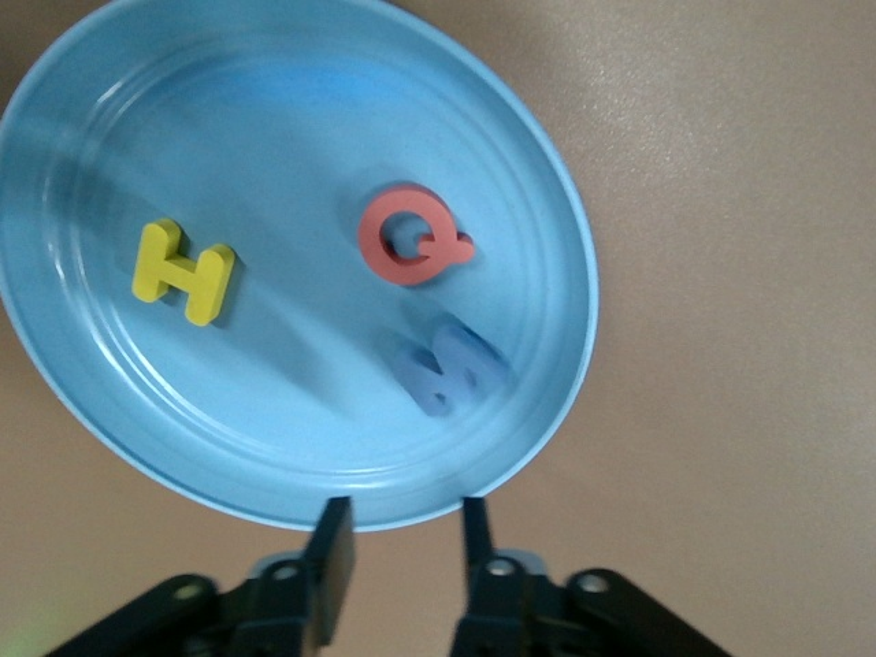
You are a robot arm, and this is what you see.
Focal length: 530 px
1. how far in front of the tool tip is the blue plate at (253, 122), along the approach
1.5 centimetres
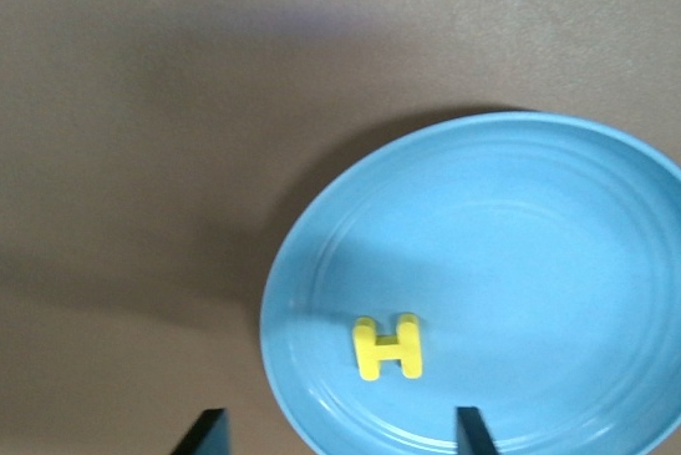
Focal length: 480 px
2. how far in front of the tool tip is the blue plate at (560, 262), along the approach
5.0 centimetres
